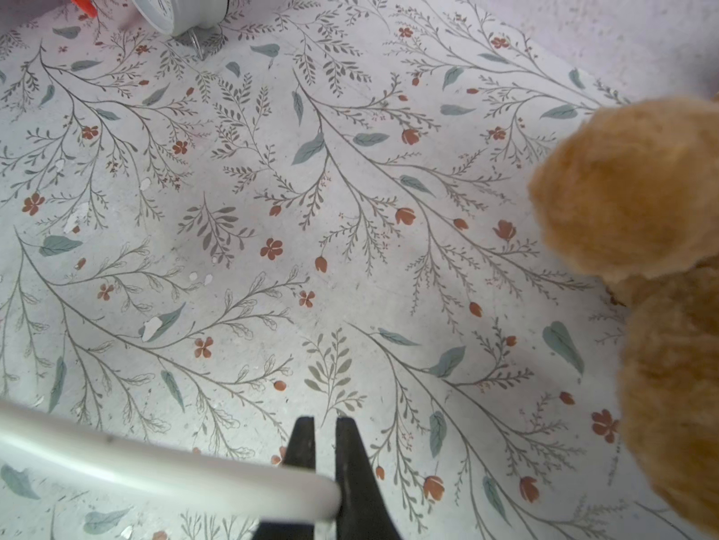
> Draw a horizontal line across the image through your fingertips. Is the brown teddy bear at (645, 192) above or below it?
Above
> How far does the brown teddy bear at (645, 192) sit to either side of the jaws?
Right: 10.1 cm
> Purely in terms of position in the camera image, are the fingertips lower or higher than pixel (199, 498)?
Higher
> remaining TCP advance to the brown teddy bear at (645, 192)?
3.4 cm
